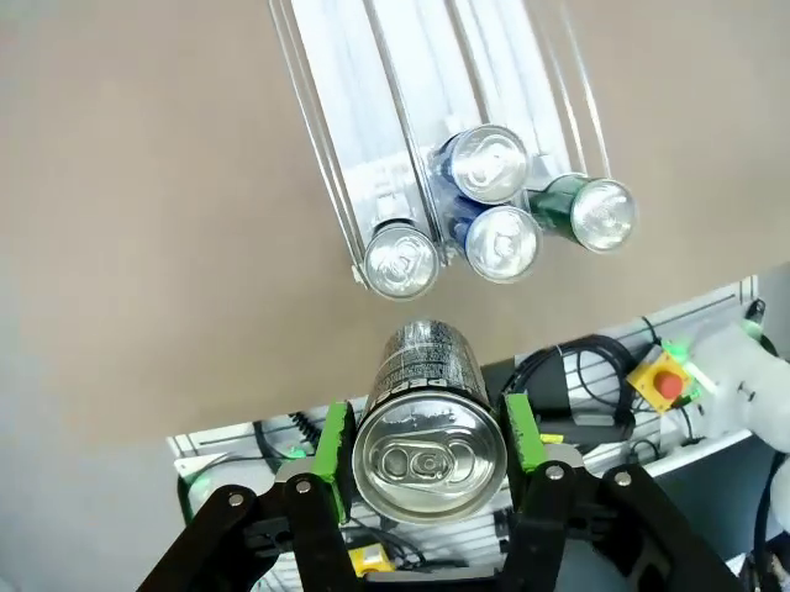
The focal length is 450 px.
The blue can at (484,160) — how wide is it in reality? Report lengths in inches.
2.1 inches
depth from camera for the blue can at (484,160)
Report lengths in inches.
10.8 inches
Tell me the distance from the camera to the red button. Report lengths in inches.
20.9 inches
